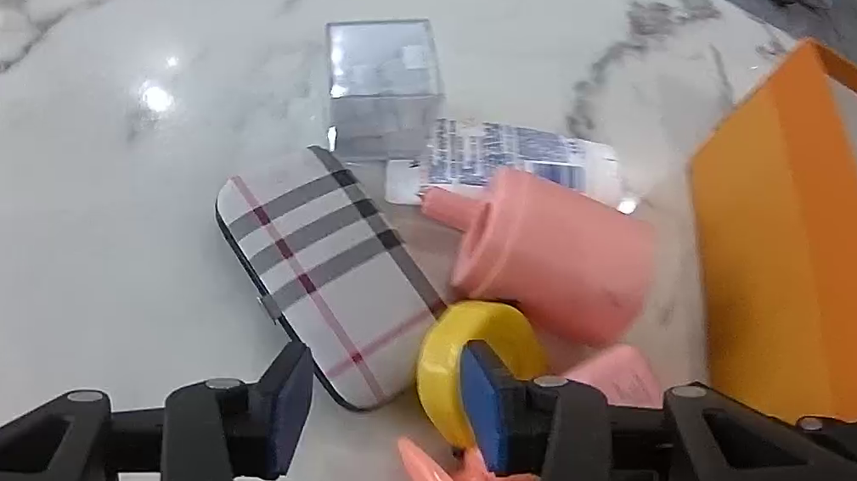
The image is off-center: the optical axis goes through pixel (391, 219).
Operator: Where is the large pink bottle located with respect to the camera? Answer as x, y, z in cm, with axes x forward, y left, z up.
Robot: (23.6, -6.4, -2.1)
